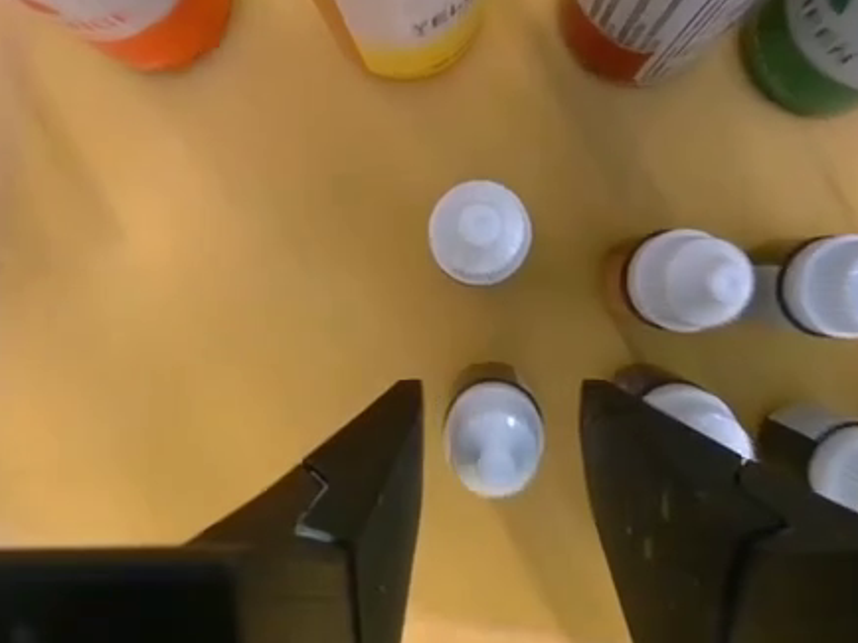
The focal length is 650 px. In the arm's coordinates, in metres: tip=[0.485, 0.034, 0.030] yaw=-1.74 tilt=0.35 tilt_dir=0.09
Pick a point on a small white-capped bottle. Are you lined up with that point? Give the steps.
Small white-capped bottle: at (493, 434)
Where the gripper would land: (515, 418)
Offset right in the picture ~ -0.004 m
Offset up in the picture ~ -0.002 m
Picture right, in the arm's axes = (cos(yaw), sin(yaw)) = (cos(-1.74), sin(-1.74)) = (-0.168, -0.986)
Picture up, in the arm's axes = (-sin(yaw), cos(yaw)) = (0.986, -0.168)
Move = offset right * picture right + offset up * picture up = -0.004 * (-0.168, -0.986) + (-0.002) * (0.986, -0.168) = (-0.001, 0.004) m
Goal = tip + move = (0.485, 0.034) + (-0.001, 0.004) = (0.484, 0.038) m
Distance to move = sqrt((-0.001)**2 + 0.004**2) = 0.004 m
Lined up (within 0.02 m)? 0.004 < 0.02, so yes
